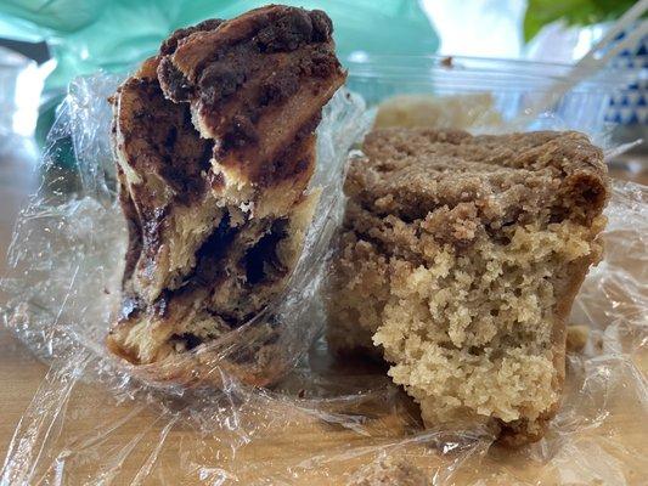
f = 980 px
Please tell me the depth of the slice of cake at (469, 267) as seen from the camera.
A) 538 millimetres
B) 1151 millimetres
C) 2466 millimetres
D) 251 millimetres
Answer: D
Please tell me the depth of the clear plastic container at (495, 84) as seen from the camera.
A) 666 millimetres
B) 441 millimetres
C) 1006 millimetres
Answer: B
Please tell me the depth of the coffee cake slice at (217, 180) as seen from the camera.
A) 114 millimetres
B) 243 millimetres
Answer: B
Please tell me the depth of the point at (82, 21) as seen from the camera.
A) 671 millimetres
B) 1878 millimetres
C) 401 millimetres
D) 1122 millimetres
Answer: C
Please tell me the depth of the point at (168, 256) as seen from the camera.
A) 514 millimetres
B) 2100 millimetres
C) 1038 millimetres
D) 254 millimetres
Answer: D
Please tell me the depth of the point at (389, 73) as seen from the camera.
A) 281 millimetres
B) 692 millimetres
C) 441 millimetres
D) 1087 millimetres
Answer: C
